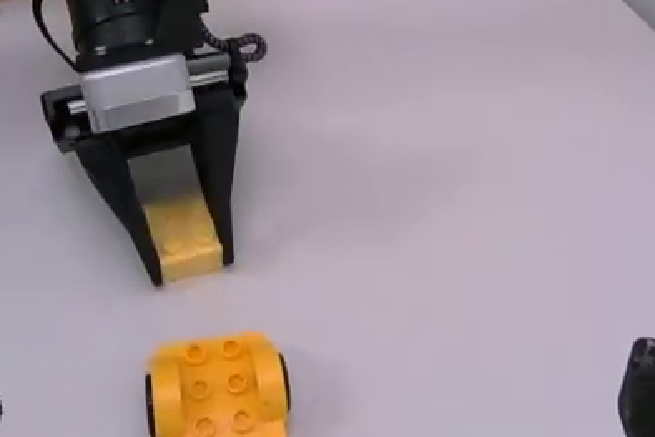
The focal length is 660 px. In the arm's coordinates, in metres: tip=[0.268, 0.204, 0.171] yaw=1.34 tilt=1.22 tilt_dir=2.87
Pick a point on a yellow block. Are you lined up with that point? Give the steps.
Yellow block: pixel (185, 236)
Spot straight below the gripper: below the image
Gap right in the image ~ -0.041 m
Gap up in the image ~ 0.156 m
Image right, in the arm's axes = (cos(yaw), sin(yaw)) = (cos(1.34), sin(1.34)) = (0.229, 0.973)
Image up, in the arm's axes = (-sin(yaw), cos(yaw)) = (-0.973, 0.229)
Move = gap right * image right + gap up * image up = -0.041 * (0.229, 0.973) + 0.156 * (-0.973, 0.229) = (-0.161, -0.004) m
Goal = tip + move = (0.268, 0.204) + (-0.161, -0.004) = (0.107, 0.200) m
Distance to move = sqrt((-0.161)**2 + (-0.004)**2) = 0.161 m
Lined up (within 0.02 m)? 0.161 >= 0.02, so no
